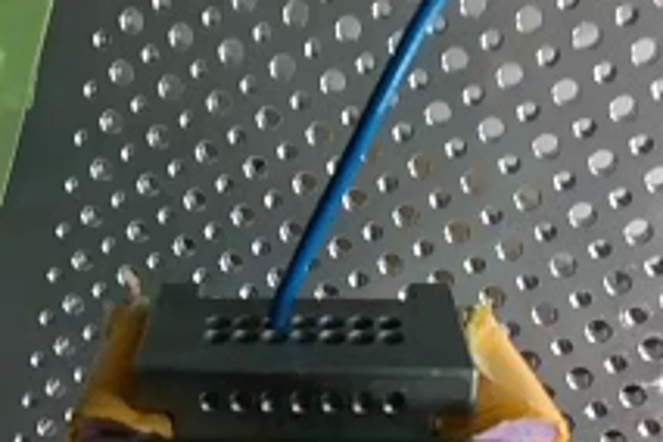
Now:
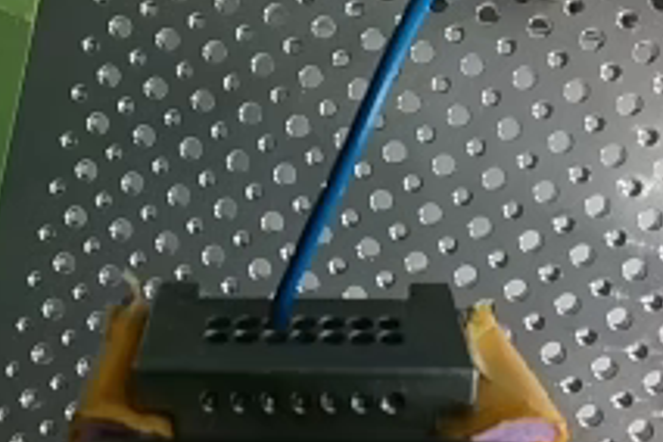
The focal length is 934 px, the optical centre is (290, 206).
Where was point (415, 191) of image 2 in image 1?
out of view
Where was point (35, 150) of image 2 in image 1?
out of view
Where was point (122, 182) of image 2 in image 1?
out of view
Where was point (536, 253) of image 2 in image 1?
out of view
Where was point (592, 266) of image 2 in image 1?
out of view
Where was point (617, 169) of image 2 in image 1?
out of view
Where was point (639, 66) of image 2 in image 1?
out of view
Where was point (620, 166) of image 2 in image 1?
out of view
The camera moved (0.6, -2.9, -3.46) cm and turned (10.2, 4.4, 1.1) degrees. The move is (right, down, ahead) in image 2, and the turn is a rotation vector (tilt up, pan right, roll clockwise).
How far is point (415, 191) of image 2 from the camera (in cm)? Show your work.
Match in image 1: out of view, so can't triangulate
Depth by eye ~ 36.9 cm
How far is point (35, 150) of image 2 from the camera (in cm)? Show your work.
Match in image 1: out of view, so can't triangulate
Depth by eye ~ 38.6 cm
